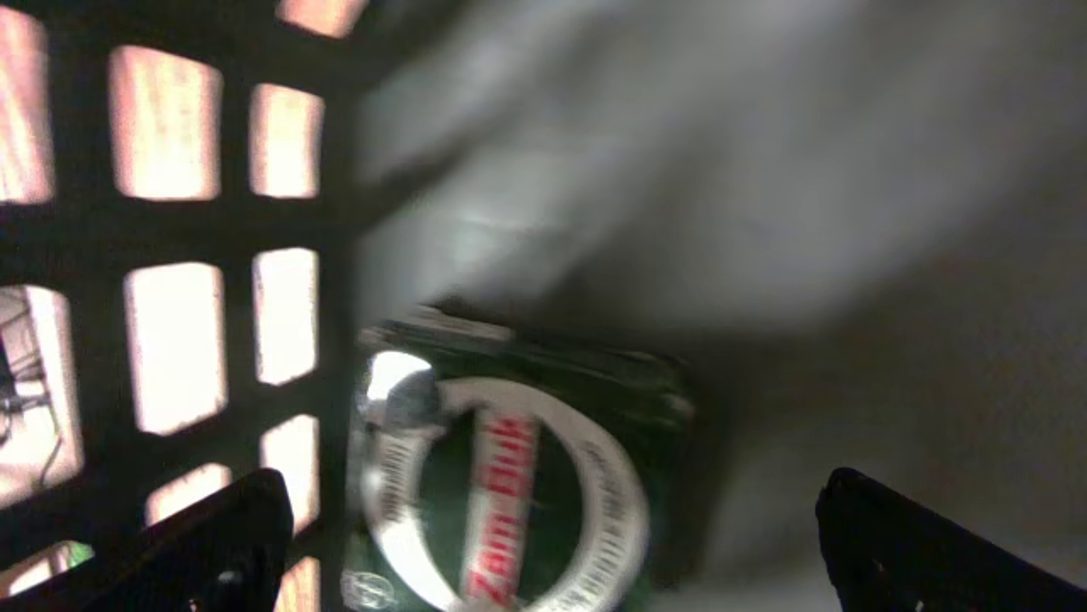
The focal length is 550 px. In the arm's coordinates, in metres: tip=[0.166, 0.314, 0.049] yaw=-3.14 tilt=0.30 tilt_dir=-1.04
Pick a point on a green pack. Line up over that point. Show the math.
Green pack: pixel (518, 430)
Spot straight below the gripper: (556, 455)
Error right in the image ≈ -0.008 m
Error up in the image ≈ 0.004 m
Image right, in the arm's axes = (cos(yaw), sin(yaw)) = (cos(-3.14), sin(-3.14)) = (-1.000, -0.002)
Image up, in the arm's axes = (-sin(yaw), cos(yaw)) = (0.002, -1.000)
Move = error right * image right + error up * image up = -0.008 * (-1.000, -0.002) + 0.004 * (0.002, -1.000) = (0.008, -0.004) m
New position = tip + move = (0.166, 0.314) + (0.008, -0.004) = (0.174, 0.310) m
Distance to move = sqrt(0.008^2 + (-0.004)^2) = 0.009 m
Already lined up (within 0.02 m)? 0.009 < 0.02, so yes
